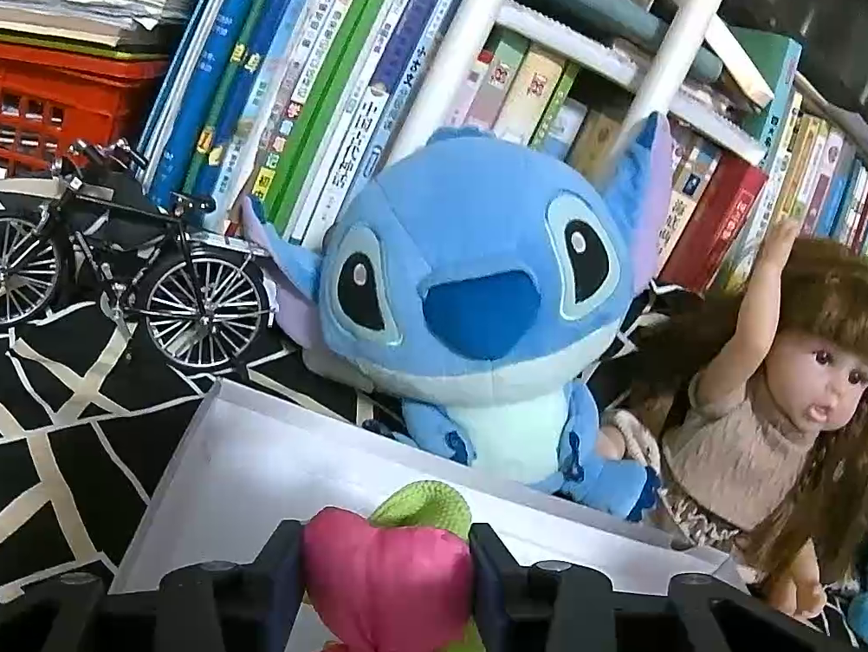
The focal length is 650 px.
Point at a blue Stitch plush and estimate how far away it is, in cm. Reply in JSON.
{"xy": [463, 322], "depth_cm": 25.8}
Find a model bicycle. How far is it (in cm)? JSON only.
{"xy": [108, 270], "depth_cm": 30.9}
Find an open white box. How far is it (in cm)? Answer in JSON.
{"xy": [255, 460], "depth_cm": 28.0}
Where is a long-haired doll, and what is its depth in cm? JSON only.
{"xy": [784, 426], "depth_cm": 32.9}
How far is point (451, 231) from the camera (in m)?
0.253
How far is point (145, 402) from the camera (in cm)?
29.4
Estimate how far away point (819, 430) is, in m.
0.330
